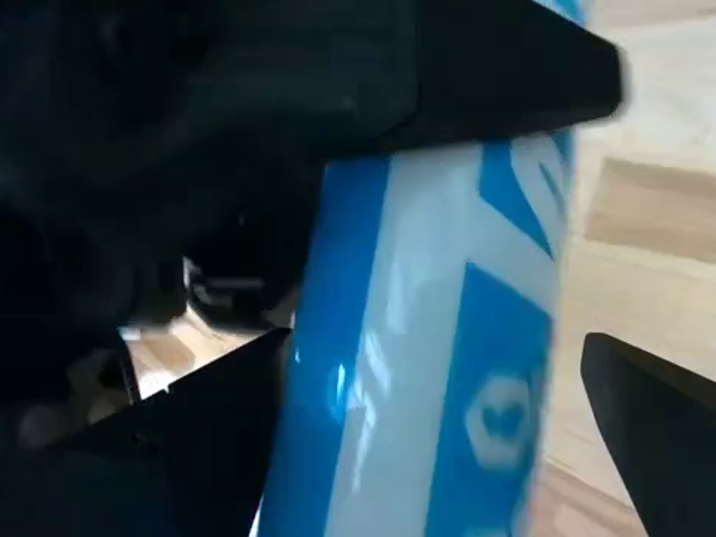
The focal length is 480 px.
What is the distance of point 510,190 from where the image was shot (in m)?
0.076

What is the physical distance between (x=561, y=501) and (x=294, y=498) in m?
0.139

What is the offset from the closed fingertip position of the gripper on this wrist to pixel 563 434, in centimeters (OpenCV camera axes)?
(5.7, 4.3, 6.7)

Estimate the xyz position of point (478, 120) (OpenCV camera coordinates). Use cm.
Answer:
(1.8, -2.2, 7.1)

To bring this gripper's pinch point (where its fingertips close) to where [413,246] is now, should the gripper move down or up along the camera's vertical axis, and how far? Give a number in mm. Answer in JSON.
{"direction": "up", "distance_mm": 23}

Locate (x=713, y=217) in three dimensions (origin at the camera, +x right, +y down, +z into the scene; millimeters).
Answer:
(117, -17, 148)

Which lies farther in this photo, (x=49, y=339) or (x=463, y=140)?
(x=49, y=339)

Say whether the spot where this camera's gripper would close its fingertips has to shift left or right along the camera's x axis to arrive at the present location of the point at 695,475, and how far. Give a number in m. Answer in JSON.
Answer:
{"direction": "right", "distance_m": 0.029}

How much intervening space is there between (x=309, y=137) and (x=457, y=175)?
2.3 cm

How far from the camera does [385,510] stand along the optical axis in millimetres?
72

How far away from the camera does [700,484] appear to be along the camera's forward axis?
66mm

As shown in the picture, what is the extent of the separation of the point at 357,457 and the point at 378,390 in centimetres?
1.1

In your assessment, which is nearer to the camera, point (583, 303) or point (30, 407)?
point (30, 407)

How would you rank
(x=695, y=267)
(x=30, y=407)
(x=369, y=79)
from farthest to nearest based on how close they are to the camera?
1. (x=695, y=267)
2. (x=30, y=407)
3. (x=369, y=79)

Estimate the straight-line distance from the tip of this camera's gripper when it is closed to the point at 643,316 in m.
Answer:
0.095

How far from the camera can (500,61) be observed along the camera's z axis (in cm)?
7.0

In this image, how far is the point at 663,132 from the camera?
0.164 meters

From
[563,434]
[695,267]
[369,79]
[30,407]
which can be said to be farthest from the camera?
[563,434]

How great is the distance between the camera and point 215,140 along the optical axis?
0.071m

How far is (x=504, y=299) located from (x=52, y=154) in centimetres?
6.5

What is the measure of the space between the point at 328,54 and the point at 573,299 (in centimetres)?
14.7

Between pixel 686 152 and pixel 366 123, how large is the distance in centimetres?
14.4

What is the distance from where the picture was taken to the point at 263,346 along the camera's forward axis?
95 millimetres

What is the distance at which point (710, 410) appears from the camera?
0.064m

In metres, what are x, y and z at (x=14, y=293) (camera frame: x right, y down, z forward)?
(-0.061, 0.004, 0.093)

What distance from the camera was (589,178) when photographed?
0.183 meters

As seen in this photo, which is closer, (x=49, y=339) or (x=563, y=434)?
(x=49, y=339)
